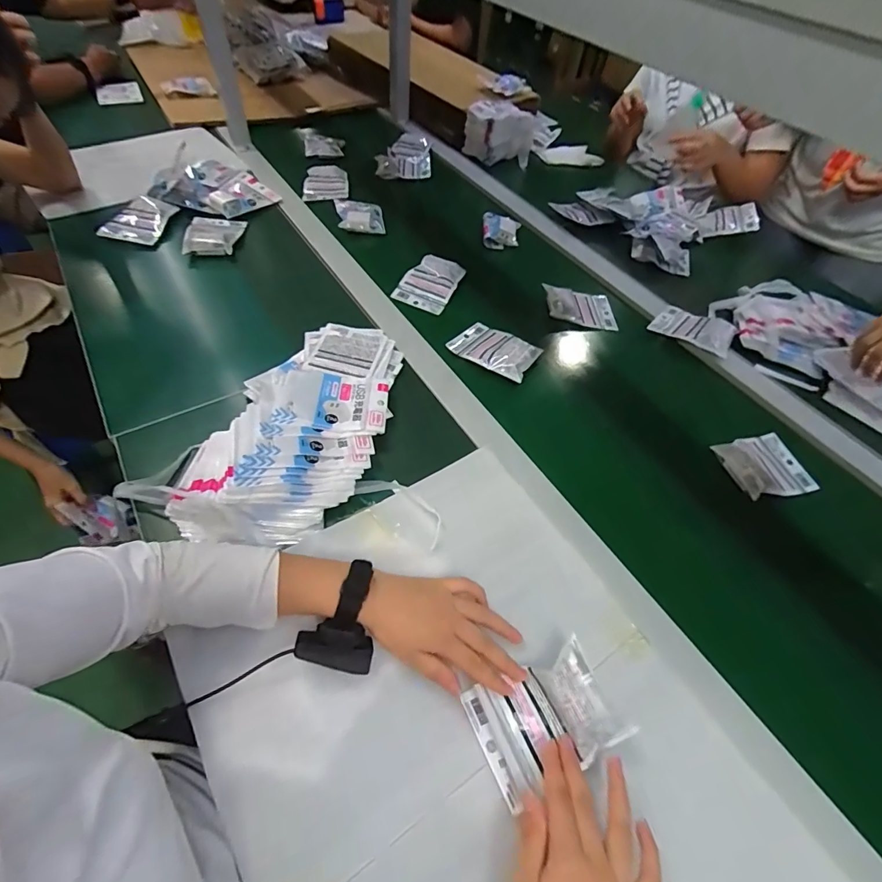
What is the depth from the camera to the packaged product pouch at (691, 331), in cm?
78.7
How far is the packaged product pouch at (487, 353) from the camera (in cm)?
72.4
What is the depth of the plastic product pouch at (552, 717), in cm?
40.4
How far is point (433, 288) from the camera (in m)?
0.814
